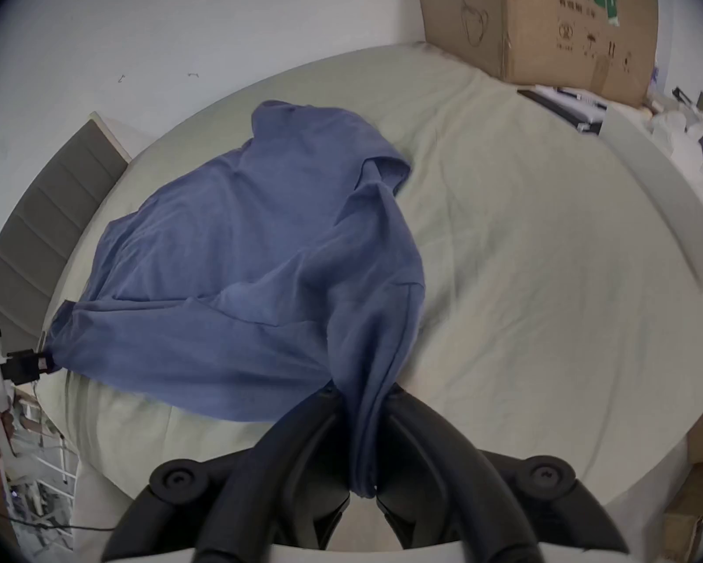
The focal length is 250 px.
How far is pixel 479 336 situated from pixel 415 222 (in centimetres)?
10.6

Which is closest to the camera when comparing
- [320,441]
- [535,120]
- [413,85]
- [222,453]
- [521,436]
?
[320,441]

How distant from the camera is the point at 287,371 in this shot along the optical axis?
156mm

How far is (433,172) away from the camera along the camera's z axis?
0.227m

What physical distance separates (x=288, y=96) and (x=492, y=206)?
0.537 meters

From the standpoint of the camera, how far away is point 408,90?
1.132 feet

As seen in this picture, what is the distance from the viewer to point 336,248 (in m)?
0.172

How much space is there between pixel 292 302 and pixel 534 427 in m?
0.182

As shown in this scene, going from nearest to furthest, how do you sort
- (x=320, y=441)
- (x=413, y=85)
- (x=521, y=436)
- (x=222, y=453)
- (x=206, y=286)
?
(x=320, y=441) < (x=521, y=436) < (x=222, y=453) < (x=206, y=286) < (x=413, y=85)

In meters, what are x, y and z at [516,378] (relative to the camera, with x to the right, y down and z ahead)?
(0.105, 0.063, 0.129)

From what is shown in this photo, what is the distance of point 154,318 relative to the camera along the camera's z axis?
0.663 feet

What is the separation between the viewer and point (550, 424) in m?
0.108

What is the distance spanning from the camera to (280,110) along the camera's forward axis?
30.3 centimetres

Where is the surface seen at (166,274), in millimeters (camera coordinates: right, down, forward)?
(-214, -7, 238)

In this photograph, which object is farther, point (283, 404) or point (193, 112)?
point (193, 112)

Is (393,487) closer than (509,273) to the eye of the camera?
Yes

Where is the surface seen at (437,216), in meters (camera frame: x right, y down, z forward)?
(0.074, -0.056, 0.201)

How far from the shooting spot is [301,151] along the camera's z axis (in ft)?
0.903

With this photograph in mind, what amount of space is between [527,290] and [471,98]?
0.336 m

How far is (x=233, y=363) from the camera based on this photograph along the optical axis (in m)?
0.166

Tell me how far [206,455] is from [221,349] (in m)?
0.091

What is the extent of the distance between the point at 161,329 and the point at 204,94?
1090 millimetres

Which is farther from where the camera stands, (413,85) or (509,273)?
(413,85)
